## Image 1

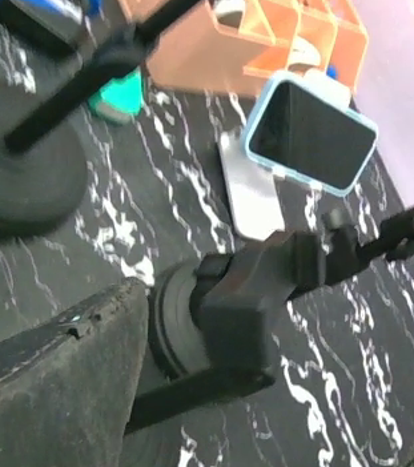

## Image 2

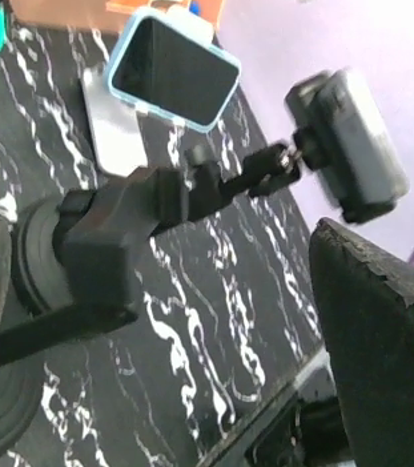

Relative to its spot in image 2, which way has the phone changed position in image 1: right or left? Right
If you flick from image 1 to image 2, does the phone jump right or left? Left
